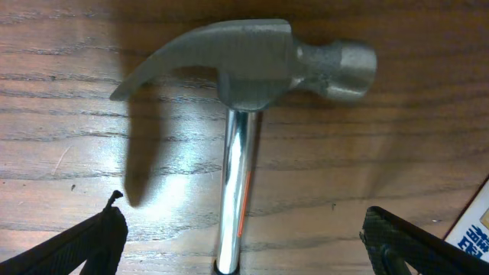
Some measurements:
Q: How far is it from the fingertips to the hammer located at x=267, y=64? [mm] Tell me briefly.
A: From the fingertips, the distance to the hammer located at x=267, y=64 comes to 63 millimeters.
